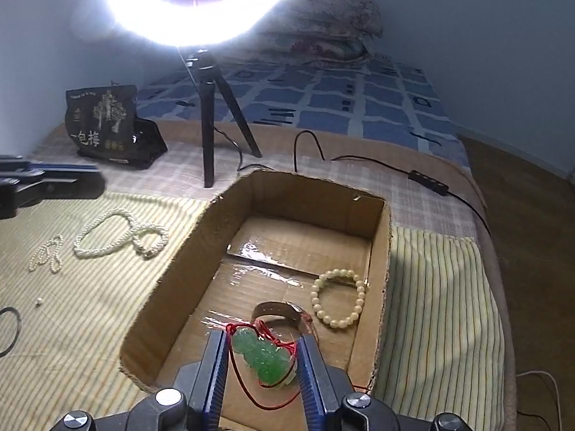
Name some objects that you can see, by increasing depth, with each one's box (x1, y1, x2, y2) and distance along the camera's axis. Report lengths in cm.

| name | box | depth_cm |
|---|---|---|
| brown leather bracelet | [251, 302, 319, 343] | 27.0 |
| white pearl necklace | [311, 269, 366, 329] | 30.5 |
| white pearl necklace | [28, 235, 64, 274] | 37.1 |
| white pearl necklace | [73, 208, 170, 260] | 37.9 |
| black snack bag | [65, 85, 168, 169] | 46.8 |

